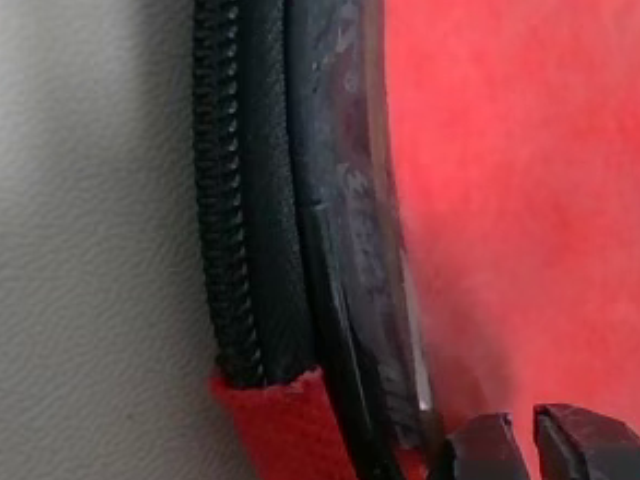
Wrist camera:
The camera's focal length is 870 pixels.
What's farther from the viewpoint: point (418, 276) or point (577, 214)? Point (577, 214).
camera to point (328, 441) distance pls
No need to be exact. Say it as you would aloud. Nine centimetres.
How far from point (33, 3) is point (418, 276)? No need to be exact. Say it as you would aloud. Five centimetres.
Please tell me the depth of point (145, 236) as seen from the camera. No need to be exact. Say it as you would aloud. Ten centimetres.
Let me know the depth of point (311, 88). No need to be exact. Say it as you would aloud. Eight centimetres.
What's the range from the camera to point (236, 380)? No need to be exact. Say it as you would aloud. Nine centimetres.
